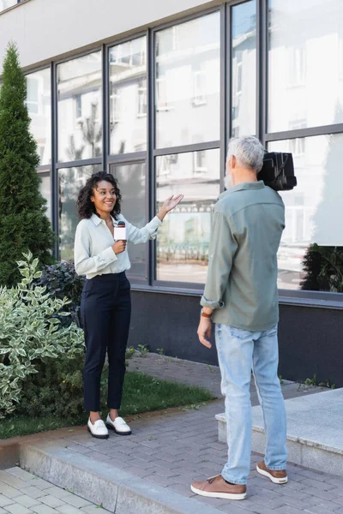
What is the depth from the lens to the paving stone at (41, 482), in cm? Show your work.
Opposite edges: (31, 480), (50, 488)
Real size parallel to the image plane ≈ 13.7 cm
Size in pixels = sqrt((50 - 31)^2 + (488 - 480)^2) = 21 px
Focal length ≈ 710 px
Depth = focal length * real size / size in pixels = 710 * 13.7 / 21 = 463.2 cm
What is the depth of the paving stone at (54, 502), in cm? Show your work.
Opposite edges: (42, 496), (61, 506)
Real size parallel to the image plane ≈ 13.3 cm
Size in pixels = sqrt((61 - 42)^2 + (506 - 496)^2) = 21 px
Depth = focal length * real size / size in pixels = 710 * 13.3 / 21 = 449.7 cm
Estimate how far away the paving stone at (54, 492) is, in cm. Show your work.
Opposite edges: (42, 491), (69, 494)
Real size parallel to the image plane ≈ 17.7 cm
Size in pixels = sqrt((69 - 42)^2 + (494 - 491)^2) = 27 px
Depth = focal length * real size / size in pixels = 710 * 17.7 / 27 = 465.4 cm
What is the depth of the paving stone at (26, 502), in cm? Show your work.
Opposite edges: (15, 502), (39, 502)
Real size parallel to the image plane ≈ 15.0 cm
Size in pixels = 39 - 15 = 24 px
Depth = focal length * real size / size in pixels = 710 * 15.0 / 24 = 443.8 cm
